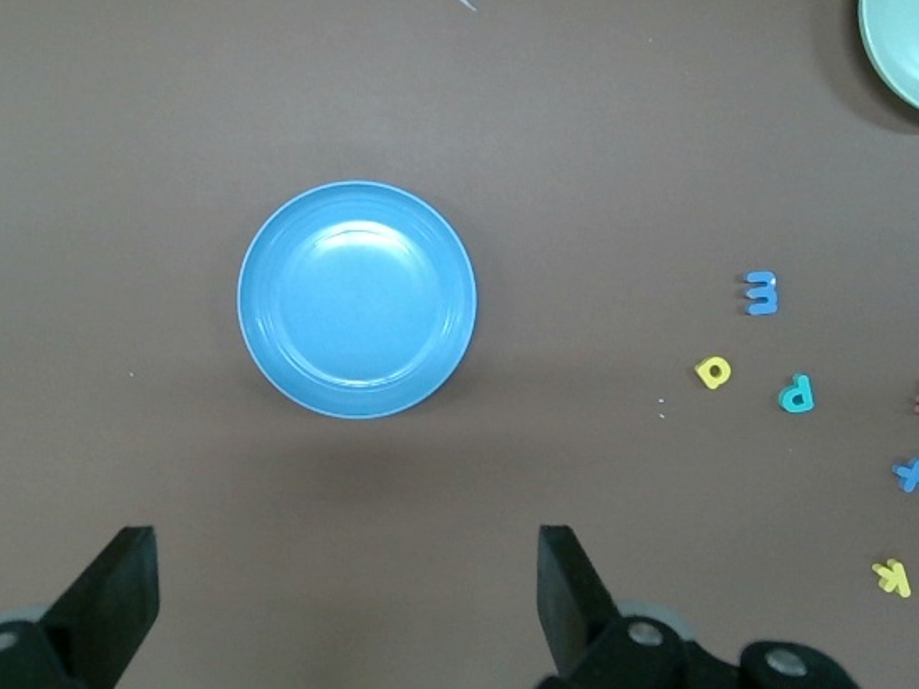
Operator: fingers to the blue plate near <357, 297> how far
Answer in cm.
Robot: 39.2 cm.
